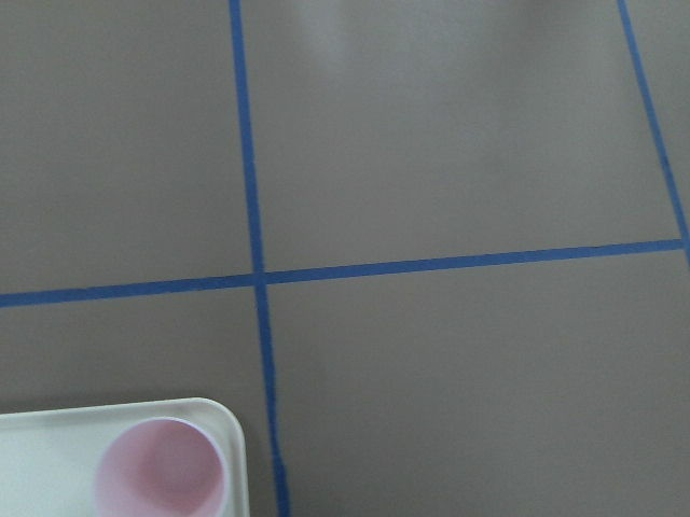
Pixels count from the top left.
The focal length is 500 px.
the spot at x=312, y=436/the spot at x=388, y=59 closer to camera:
the spot at x=312, y=436
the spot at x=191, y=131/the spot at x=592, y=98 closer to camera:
the spot at x=191, y=131
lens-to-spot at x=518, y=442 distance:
409 millimetres
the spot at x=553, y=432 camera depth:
415 millimetres
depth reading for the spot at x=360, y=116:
449 millimetres
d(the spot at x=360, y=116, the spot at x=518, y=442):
308 millimetres
